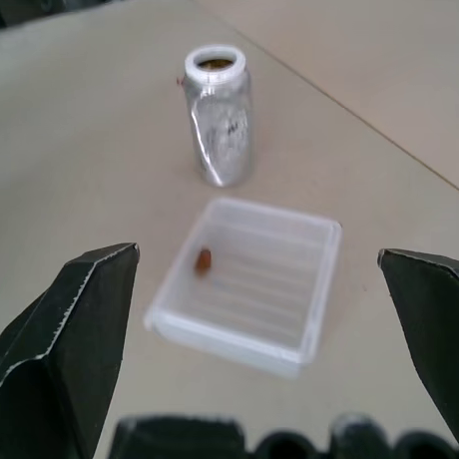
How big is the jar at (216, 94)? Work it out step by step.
True size ≈ 11.8 cm
Edges: (214, 45), (221, 185)
Size in pixels = sqrt((221 - 214)^2 + (185 - 45)^2) = 140 px
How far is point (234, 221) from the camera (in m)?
0.329
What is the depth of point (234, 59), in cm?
30.7
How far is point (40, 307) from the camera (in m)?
0.066
